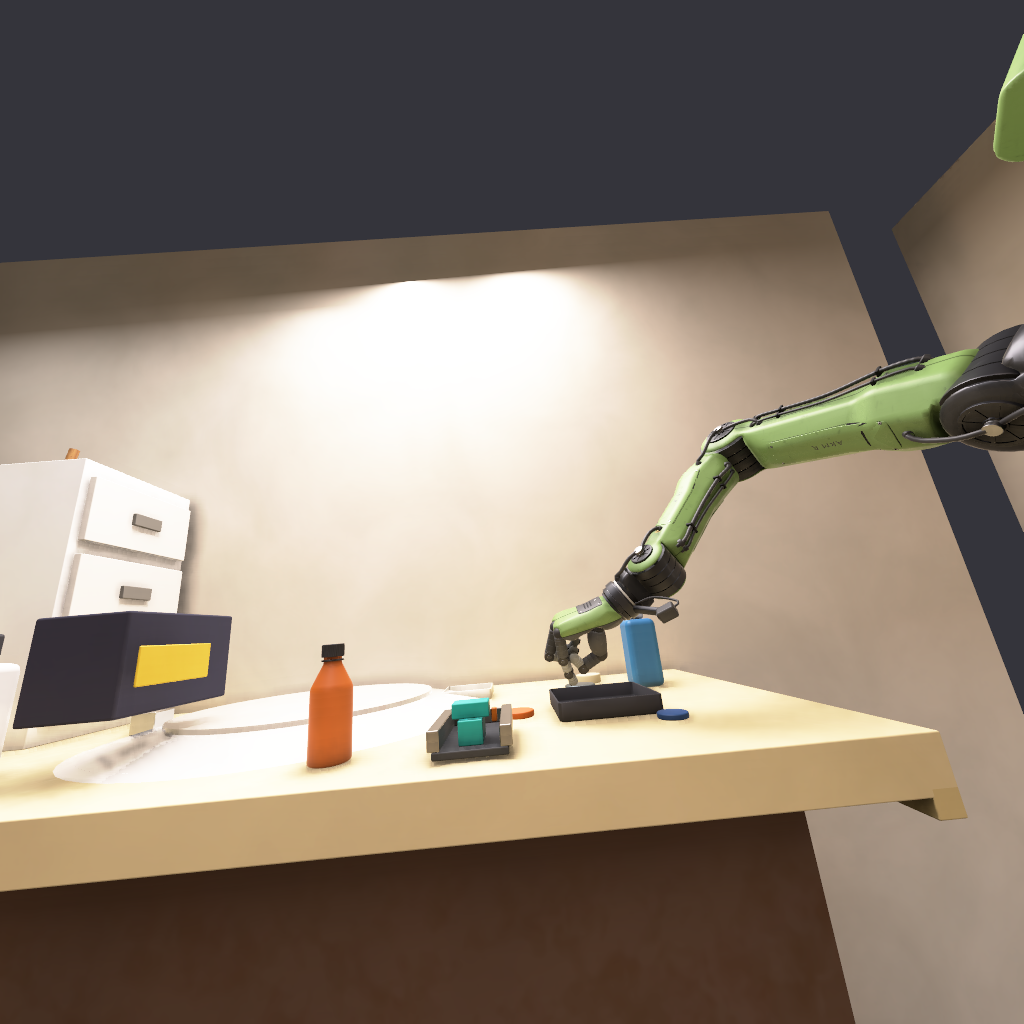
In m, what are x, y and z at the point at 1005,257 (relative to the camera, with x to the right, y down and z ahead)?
(1.607, -0.829, 1.350)

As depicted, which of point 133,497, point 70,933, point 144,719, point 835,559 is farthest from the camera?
point 835,559

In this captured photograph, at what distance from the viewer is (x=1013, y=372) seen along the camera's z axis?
0.389 m

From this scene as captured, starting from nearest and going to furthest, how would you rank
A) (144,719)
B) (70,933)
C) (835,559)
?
(70,933)
(144,719)
(835,559)

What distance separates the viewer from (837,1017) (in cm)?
44.1

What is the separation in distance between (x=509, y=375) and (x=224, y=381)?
3.147 ft

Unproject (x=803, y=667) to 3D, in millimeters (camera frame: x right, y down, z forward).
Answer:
(809, 431, 1150)

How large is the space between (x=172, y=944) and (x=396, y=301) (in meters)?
1.607

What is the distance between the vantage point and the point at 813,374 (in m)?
1.409

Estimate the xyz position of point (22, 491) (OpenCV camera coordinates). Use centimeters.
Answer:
(-109.6, -4.6, 92.8)

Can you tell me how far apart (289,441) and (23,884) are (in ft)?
3.713

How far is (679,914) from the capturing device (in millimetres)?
466

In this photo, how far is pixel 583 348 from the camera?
1435 millimetres

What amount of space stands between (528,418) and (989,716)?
1521 millimetres

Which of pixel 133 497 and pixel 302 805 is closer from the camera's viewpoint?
pixel 302 805

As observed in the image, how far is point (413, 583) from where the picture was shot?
1.210 metres

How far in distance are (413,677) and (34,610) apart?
810 mm

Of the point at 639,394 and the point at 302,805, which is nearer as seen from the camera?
the point at 302,805

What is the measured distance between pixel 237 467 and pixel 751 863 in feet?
4.972

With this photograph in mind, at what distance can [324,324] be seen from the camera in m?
1.459

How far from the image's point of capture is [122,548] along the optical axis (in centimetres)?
100.9

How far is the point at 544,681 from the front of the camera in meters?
1.121

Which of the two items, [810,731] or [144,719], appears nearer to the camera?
[810,731]
